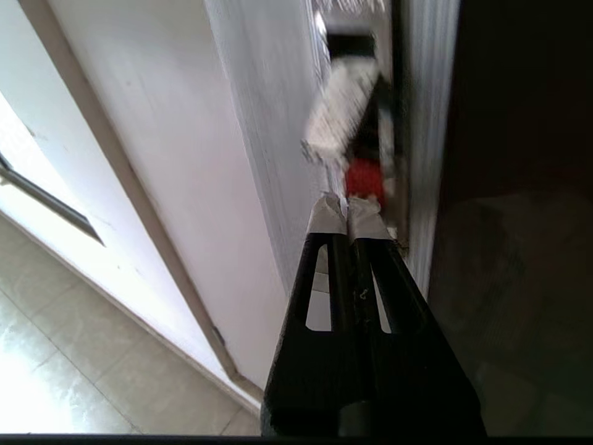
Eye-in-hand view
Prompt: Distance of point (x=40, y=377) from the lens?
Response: 176 centimetres

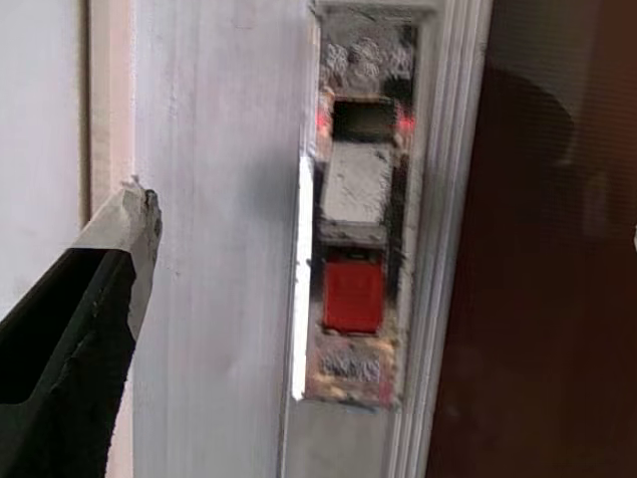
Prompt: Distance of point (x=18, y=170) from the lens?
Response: 38 centimetres

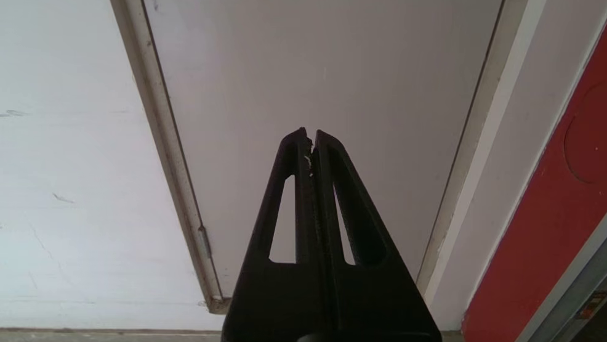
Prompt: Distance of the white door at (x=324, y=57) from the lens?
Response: 61 centimetres

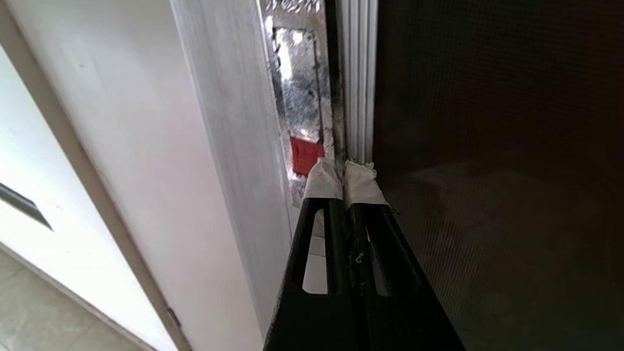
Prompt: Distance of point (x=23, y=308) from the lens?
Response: 173 centimetres

